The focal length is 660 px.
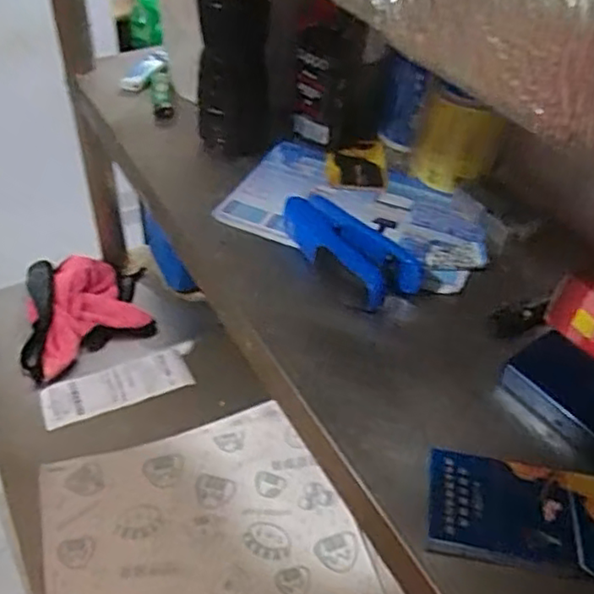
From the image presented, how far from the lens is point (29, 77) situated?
1140mm

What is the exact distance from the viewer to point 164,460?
649 mm

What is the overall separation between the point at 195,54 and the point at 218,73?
0.033 metres

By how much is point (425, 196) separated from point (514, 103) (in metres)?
0.390

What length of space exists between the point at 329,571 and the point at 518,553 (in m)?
0.287

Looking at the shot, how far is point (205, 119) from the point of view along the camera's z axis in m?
0.574

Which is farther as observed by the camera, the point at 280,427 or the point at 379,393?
the point at 280,427

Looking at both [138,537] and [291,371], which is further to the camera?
[138,537]

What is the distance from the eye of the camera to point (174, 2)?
0.589 meters

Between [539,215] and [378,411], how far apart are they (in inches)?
9.69

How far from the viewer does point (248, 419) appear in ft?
2.281

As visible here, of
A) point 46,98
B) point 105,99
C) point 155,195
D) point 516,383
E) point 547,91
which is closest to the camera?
point 547,91

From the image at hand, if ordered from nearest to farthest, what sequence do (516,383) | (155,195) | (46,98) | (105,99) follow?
(516,383) → (155,195) → (105,99) → (46,98)

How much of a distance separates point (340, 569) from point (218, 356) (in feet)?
0.977

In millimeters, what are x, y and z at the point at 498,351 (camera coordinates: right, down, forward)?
(133, 36, 446)

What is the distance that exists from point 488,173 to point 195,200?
248mm

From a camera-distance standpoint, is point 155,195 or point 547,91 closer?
point 547,91

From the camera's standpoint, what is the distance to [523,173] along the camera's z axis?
1.797 ft

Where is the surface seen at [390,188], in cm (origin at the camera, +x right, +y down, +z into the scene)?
(8.2, -9.6, 58.5)

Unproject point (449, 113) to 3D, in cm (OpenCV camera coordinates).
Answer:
(12.5, -15.0, 54.7)

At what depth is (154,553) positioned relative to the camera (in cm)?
59.1

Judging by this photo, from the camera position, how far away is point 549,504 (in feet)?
1.187

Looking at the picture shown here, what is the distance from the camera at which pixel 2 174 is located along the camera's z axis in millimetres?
1329
